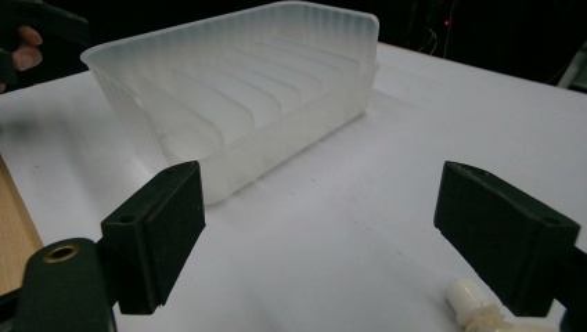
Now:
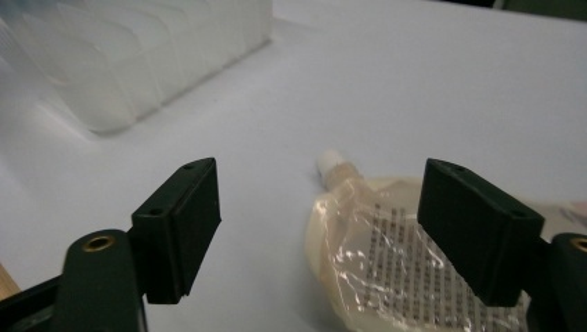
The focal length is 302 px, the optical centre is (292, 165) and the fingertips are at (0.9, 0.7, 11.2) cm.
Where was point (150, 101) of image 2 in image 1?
[249, 177]
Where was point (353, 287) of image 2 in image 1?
out of view
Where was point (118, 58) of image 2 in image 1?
[233, 138]
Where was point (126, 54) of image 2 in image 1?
[241, 133]
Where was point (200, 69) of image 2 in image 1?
[299, 144]
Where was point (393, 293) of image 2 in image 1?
out of view
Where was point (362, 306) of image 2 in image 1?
out of view
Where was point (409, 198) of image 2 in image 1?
out of view
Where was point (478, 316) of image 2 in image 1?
out of view
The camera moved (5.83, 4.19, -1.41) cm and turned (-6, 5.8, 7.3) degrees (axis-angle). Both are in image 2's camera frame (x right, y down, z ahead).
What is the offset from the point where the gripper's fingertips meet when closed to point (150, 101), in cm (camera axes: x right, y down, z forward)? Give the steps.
In image 1: (249, 177)
Lens distortion: small
Without the rotation = (249, 177) rotated by (6, -5.8, -7.3) degrees = (217, 153)
Disparity in x = 217 - 150 = 67 px
Pixels from centre = 217 - 292 = -75 px
Depth = (focal length * move right - pixels from centre * move ahead) / disparity = (302 * 5.83 - (-75) * (-1.41)) / 67 = (1760.66 - 105.75) / 67 = 1654.91 / 67 = 24.7 cm
Right of the camera: about -11.7 cm
Down from the camera: about -5.3 cm
Offset = (right, down, depth) - fingertips = (-11.7, -5.3, 24.7) - (0.9, 0.7, 11.2) = (-12.6, -6.0, 13.5) cm
Would closing now pinch that exact spot? no
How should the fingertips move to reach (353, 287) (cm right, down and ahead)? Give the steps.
In image 1: out of view, so can't triangulate
Depth: about 13.8 cm
Right of the camera = (x - centre x) * depth / focal length = (353 - 292) * 13.8 / 302 = 2.8 cm
Down from the camera = (y - centre y) * depth / focal length = (287 - 165) * 13.8 / 302 = 5.6 cm
Offset = (right, down, depth) - fingertips = (2.8, 5.6, 13.8) - (0.9, 0.7, 11.2) = (1.9, 4.9, 2.6) cm
Would closing now pinch that exact spot? no
